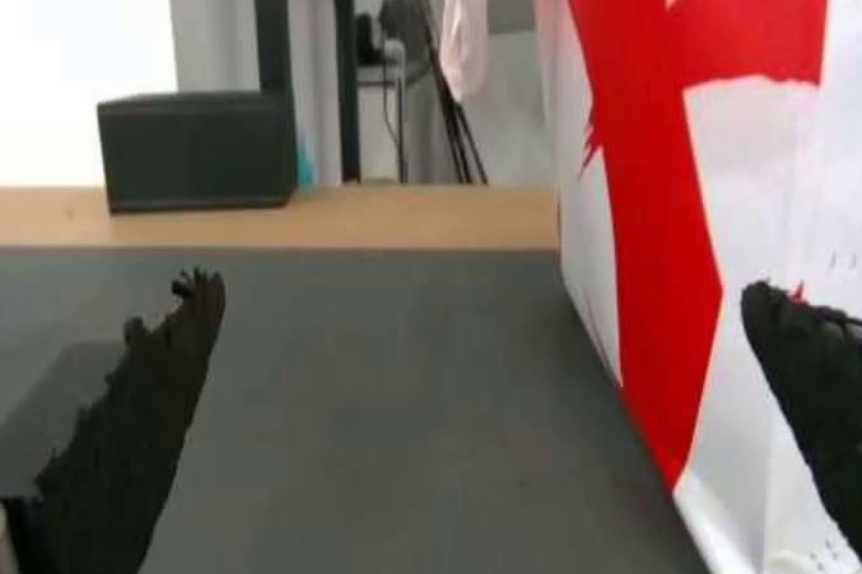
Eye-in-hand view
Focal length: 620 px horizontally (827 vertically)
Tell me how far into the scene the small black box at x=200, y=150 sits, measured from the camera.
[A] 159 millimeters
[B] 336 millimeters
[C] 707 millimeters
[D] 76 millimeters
C
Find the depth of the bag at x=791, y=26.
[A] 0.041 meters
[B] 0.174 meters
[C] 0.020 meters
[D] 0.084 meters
B
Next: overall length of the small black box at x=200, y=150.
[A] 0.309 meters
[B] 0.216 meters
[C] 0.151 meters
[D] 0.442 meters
B
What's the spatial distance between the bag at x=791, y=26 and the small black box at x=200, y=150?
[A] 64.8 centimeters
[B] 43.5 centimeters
A
